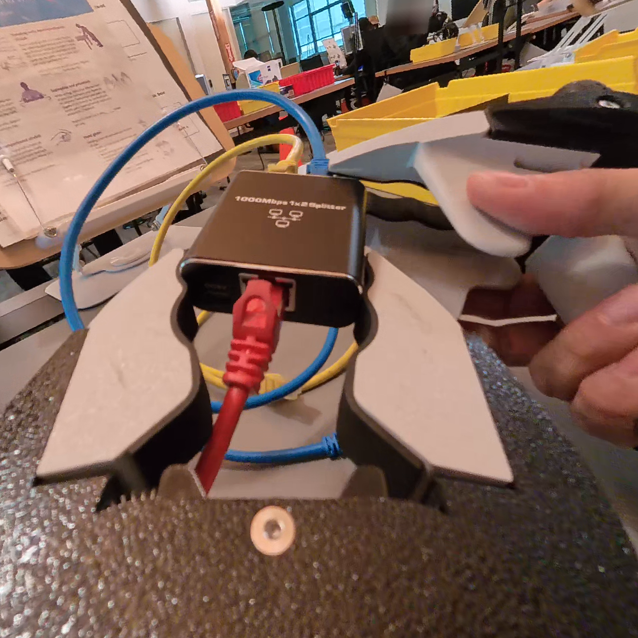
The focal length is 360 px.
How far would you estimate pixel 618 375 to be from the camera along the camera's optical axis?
0.121 m

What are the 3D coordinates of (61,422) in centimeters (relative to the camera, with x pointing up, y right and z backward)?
(-1.9, -4.9, -6.3)

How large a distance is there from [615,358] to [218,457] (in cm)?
12.2

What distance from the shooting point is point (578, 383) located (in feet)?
0.442

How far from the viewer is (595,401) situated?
12.5 centimetres

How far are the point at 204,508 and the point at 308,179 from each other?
0.111 metres

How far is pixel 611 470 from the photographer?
17.9 cm

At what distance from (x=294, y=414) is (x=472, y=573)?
18.3 cm

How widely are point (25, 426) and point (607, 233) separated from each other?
15.5 centimetres

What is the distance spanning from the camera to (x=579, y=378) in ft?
0.437

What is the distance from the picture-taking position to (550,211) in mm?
111

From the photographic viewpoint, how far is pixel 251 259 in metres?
0.099

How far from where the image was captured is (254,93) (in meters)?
0.168

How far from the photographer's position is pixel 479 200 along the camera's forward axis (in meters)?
0.118

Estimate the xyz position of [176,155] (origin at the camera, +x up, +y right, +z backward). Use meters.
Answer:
(0.207, -0.182, -0.412)

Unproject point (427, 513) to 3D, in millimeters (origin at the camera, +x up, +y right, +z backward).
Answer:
(-27, 14, -56)
